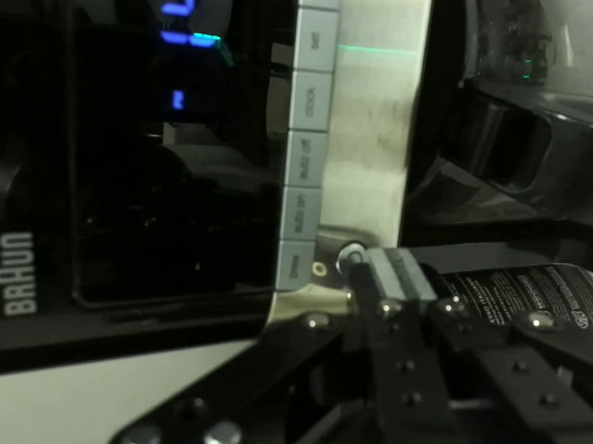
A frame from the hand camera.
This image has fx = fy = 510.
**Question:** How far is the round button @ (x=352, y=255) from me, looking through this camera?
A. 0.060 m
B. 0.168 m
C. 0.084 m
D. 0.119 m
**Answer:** B

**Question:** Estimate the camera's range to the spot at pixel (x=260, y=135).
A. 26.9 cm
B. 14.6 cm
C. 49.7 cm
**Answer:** B

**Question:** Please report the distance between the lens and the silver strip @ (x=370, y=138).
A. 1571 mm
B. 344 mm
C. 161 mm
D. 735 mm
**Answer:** C

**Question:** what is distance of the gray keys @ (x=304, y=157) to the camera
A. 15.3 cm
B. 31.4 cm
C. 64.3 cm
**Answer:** A

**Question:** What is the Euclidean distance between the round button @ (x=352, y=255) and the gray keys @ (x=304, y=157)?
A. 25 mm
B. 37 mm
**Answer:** B

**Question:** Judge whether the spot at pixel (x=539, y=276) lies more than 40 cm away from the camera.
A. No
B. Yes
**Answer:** A

